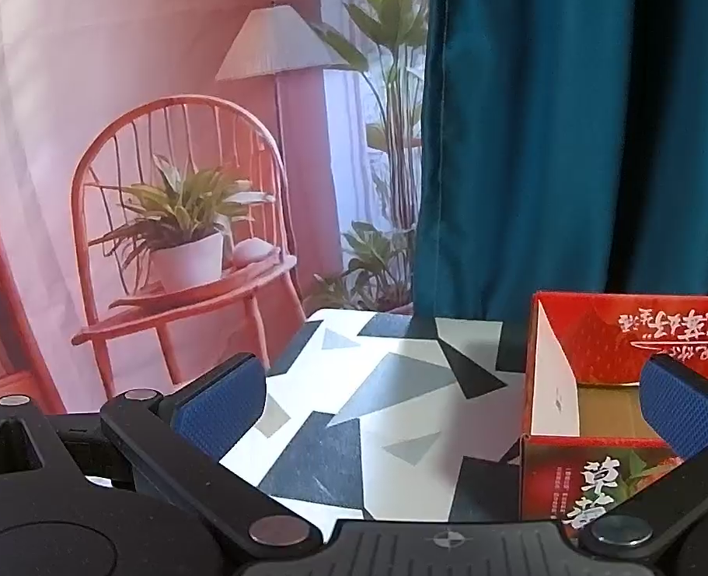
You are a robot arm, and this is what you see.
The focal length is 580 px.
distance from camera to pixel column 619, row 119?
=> Around 57.9 centimeters.
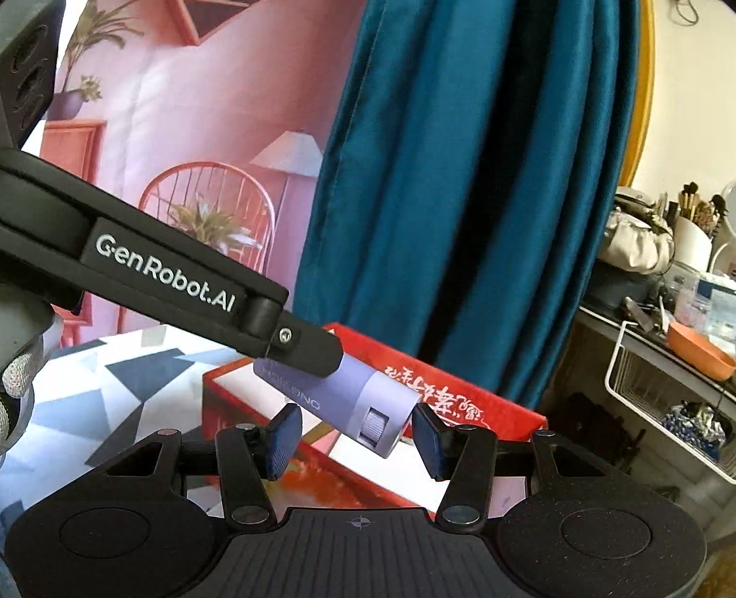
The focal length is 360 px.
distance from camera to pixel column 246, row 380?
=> Around 32.7 centimeters.
